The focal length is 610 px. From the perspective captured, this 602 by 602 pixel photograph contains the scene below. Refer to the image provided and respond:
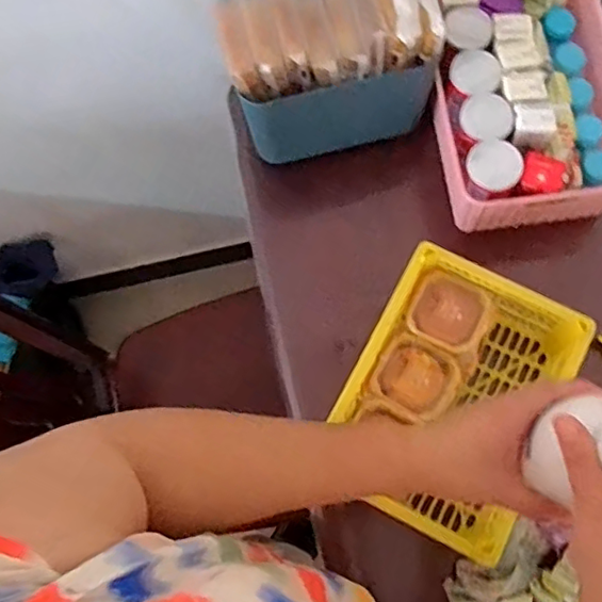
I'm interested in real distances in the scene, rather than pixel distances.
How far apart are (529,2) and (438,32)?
19.2 centimetres

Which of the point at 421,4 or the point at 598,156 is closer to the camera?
the point at 421,4

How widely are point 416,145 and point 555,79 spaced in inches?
8.02

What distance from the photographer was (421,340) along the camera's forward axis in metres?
0.705

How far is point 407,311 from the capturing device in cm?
71.5

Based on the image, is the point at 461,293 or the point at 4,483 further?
the point at 461,293

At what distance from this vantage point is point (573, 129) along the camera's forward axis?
0.759m

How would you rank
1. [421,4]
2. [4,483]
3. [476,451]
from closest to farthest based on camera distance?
1. [4,483]
2. [476,451]
3. [421,4]

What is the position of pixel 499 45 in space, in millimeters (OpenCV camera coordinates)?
(255, -325, 776)

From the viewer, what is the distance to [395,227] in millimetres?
933

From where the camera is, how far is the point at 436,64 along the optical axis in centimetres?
74.5

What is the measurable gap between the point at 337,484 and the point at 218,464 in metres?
0.088

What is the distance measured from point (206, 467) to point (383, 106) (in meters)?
0.589

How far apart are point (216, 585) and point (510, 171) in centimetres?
57.5

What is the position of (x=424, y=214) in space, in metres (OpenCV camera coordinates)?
(0.190, -0.130, 0.920)

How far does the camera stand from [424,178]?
90.7cm

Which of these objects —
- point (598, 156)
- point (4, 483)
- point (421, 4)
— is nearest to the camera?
point (4, 483)

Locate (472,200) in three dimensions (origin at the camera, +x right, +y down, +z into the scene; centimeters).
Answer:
(21.3, -12.3, 74.5)

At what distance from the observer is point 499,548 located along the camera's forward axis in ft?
1.984

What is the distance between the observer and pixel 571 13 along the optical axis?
82.8cm

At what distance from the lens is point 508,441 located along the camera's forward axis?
43.2 centimetres

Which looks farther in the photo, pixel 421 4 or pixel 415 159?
pixel 415 159

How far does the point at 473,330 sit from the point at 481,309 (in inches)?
1.05
